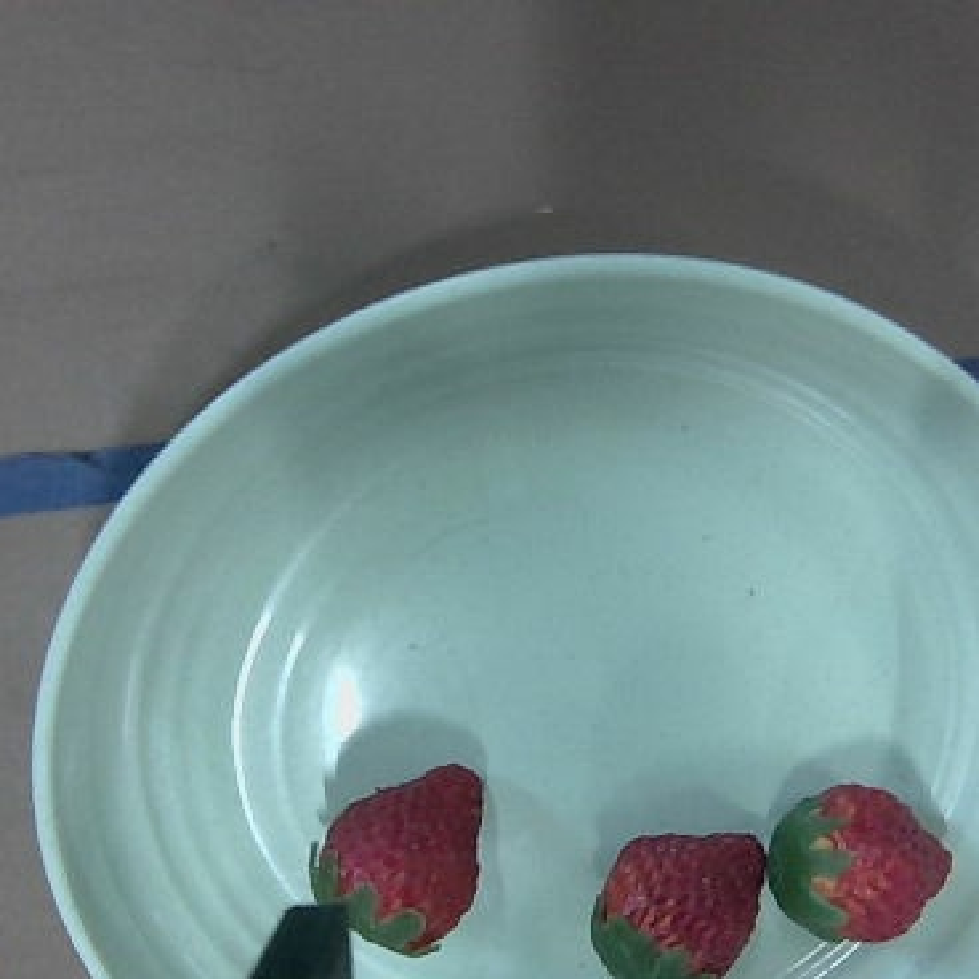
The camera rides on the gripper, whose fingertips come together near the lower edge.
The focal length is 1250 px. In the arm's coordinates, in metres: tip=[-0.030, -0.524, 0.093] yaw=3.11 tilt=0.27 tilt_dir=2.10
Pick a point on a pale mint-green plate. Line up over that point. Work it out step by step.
Pale mint-green plate: pixel (661, 544)
Where the gripper would land: (598, 648)
Gap right in the image ≈ 0.012 m
Gap up in the image ≈ 0.020 m
Image right, in the arm's axes = (cos(yaw), sin(yaw)) = (cos(3.11), sin(3.11)) = (-1.000, 0.032)
Image up, in the arm's axes = (-sin(yaw), cos(yaw)) = (-0.032, -1.000)
Move = gap right * image right + gap up * image up = 0.012 * (-1.000, 0.032) + 0.020 * (-0.032, -1.000) = (-0.013, -0.020) m
Target = tip + move = (-0.030, -0.524) + (-0.013, -0.020) = (-0.043, -0.544) m
Length of the move = sqrt((-0.013)^2 + (-0.020)^2) = 0.024 m
Already lined up (within 0.02 m)? 0.024 >= 0.02, so no
